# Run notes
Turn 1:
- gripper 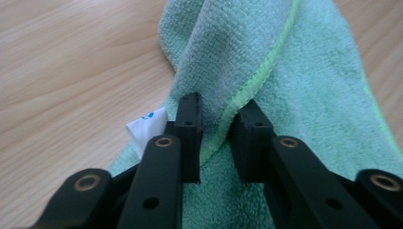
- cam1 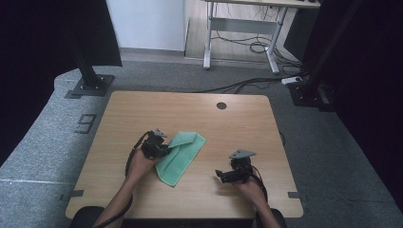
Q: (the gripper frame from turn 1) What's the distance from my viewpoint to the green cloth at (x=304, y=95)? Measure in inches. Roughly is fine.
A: Close to 5 inches.
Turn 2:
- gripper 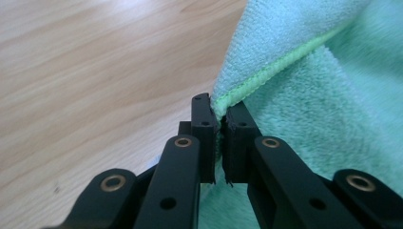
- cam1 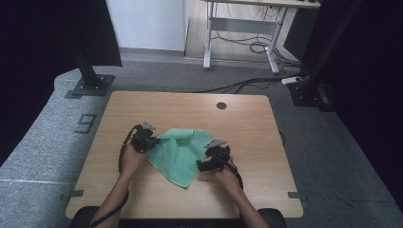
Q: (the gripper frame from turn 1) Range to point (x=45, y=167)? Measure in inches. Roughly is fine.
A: It's 4 inches away.
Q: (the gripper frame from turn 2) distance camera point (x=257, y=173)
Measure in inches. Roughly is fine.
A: 3 inches from the camera.
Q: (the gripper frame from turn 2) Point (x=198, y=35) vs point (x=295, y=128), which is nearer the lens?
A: That would be point (x=295, y=128).
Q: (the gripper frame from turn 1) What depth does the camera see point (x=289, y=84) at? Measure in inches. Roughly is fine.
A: Depth: 4 inches.
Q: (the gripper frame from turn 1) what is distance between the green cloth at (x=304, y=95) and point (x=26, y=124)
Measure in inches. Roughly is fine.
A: Around 6 inches, point to point.
